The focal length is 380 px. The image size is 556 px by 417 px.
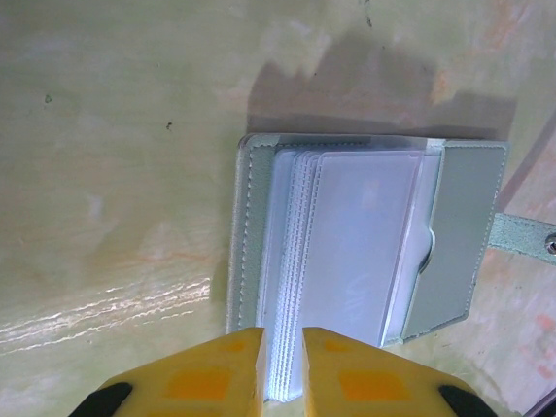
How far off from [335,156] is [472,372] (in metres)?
0.25

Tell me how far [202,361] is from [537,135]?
24.2cm

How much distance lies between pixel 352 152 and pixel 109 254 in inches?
3.16

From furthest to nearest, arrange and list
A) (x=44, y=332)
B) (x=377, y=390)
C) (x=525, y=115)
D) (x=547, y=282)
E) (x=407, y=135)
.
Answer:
(x=547, y=282) > (x=525, y=115) > (x=407, y=135) > (x=44, y=332) > (x=377, y=390)

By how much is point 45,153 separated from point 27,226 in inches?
0.73

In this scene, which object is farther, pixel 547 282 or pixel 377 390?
pixel 547 282

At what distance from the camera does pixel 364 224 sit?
0.455ft

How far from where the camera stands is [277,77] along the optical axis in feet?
0.38

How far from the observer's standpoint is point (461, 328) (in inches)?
9.76

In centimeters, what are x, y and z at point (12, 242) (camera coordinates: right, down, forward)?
(-6.3, 0.8, 9.0)

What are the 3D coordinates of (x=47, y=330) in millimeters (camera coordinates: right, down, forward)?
(-61, 32, 101)

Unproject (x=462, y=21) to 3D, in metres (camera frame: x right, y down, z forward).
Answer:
(0.078, -0.079, 0.158)

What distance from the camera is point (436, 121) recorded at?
168 mm

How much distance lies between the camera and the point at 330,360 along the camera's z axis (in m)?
0.07

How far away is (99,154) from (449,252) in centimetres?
16.8

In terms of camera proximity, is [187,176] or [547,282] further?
[547,282]

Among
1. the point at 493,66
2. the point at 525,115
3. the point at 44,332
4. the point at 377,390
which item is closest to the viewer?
the point at 377,390

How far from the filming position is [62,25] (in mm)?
83

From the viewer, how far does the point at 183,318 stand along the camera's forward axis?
4.88 inches

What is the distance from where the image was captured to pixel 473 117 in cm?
18.4

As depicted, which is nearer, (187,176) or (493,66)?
(187,176)

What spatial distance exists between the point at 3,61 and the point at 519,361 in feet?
1.36

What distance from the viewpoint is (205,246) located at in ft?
0.40
